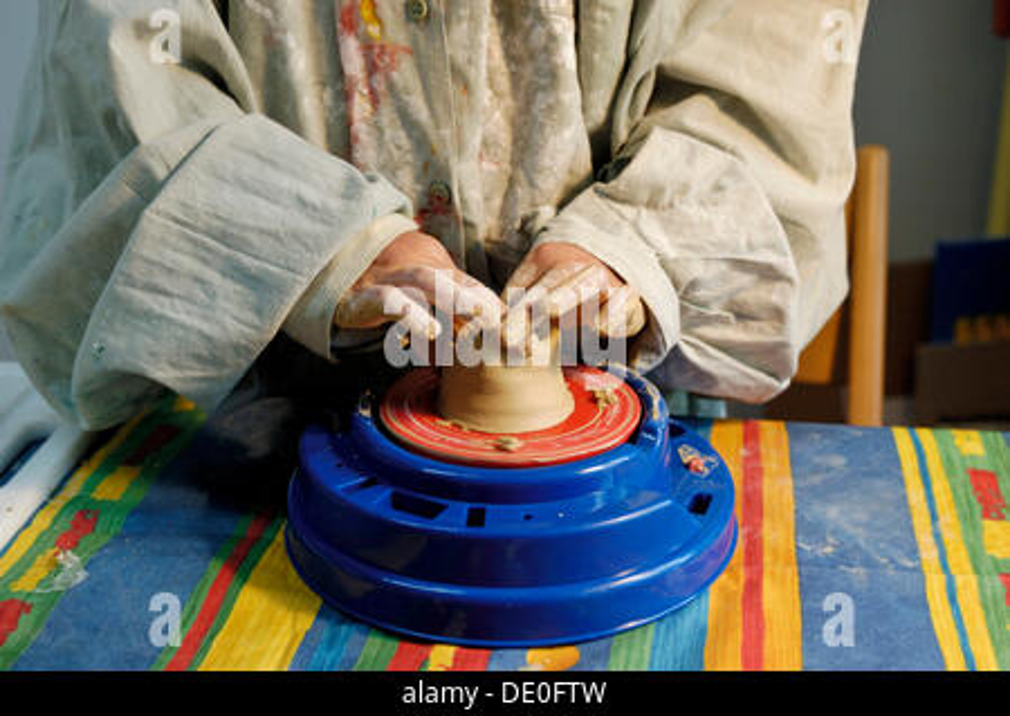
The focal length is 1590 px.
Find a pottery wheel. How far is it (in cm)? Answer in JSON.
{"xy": [515, 450], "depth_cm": 103.0}
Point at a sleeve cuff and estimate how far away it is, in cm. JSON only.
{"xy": [625, 263], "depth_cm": 110.7}
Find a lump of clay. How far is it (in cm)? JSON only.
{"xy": [503, 398], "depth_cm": 106.8}
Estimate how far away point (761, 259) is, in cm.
116.0
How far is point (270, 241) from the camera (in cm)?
107.2
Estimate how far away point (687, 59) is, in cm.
119.2
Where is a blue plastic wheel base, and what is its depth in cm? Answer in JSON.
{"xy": [510, 533], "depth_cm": 97.1}
